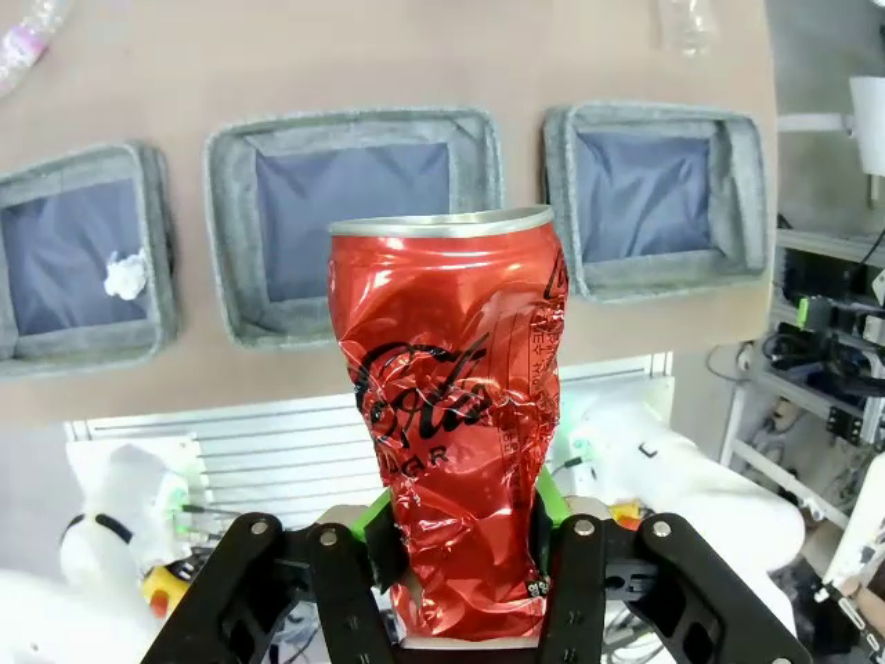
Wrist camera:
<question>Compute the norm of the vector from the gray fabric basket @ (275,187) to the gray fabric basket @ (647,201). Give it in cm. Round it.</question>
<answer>45 cm.</answer>
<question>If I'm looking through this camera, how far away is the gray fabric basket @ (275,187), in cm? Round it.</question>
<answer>49 cm.</answer>
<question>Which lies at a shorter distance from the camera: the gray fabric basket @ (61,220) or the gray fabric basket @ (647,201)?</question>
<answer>The gray fabric basket @ (61,220).</answer>
